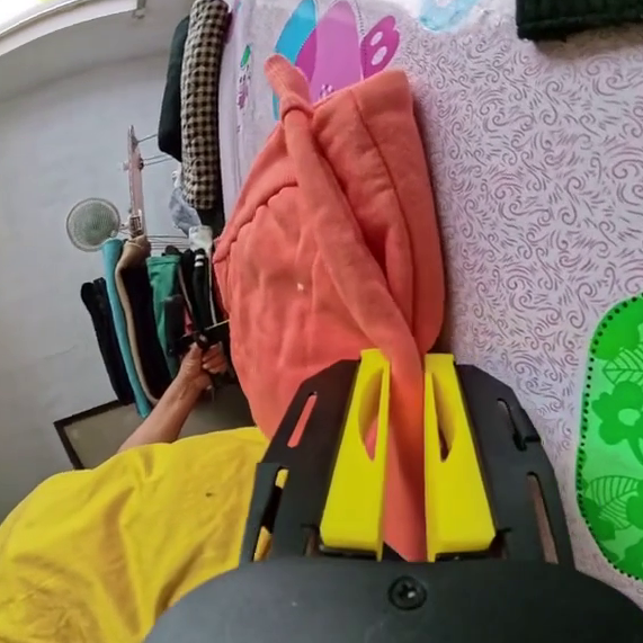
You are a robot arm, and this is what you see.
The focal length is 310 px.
distance point x=615, y=474 to point x=295, y=130 (meters)	0.215
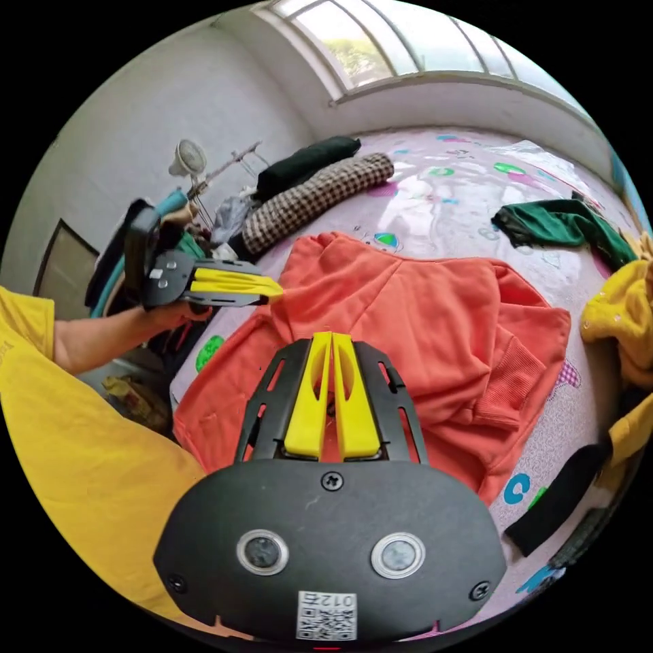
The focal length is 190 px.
distance point x=224, y=269 to point x=360, y=430 (meters)	0.198
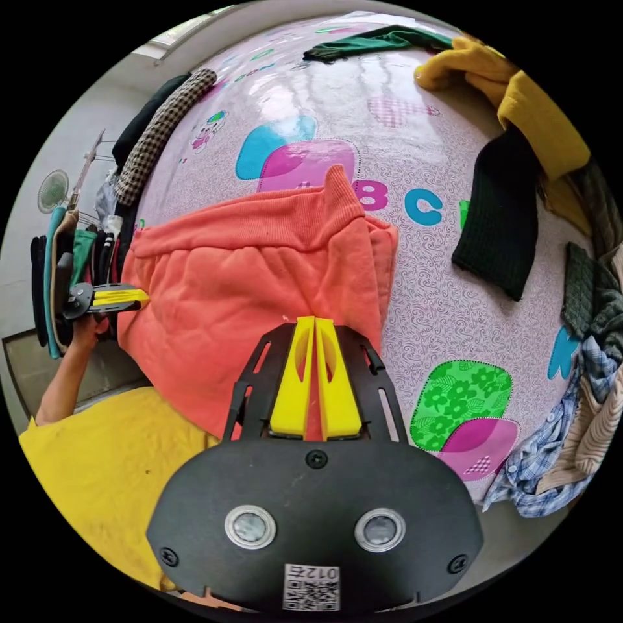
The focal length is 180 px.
distance point x=285, y=173 to point x=416, y=328 (meters)	0.258
